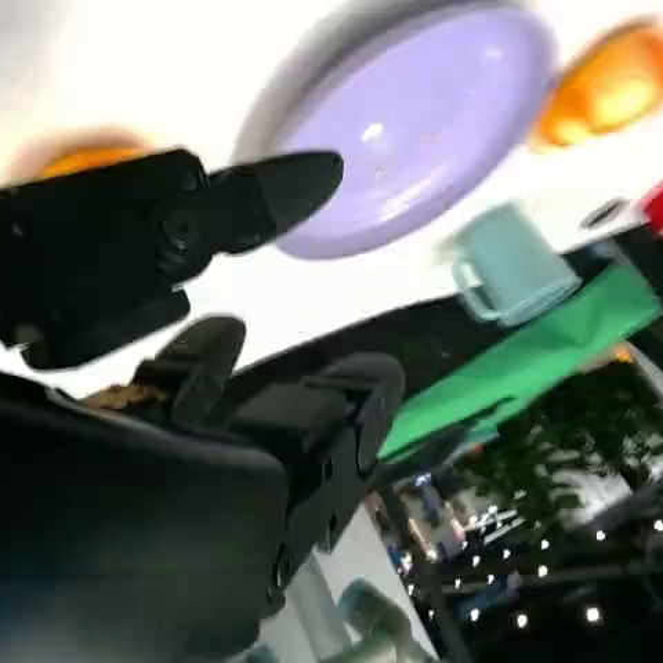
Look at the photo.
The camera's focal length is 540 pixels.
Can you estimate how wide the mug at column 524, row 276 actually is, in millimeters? I'd estimate 94 mm.
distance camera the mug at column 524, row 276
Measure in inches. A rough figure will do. About 20 in.
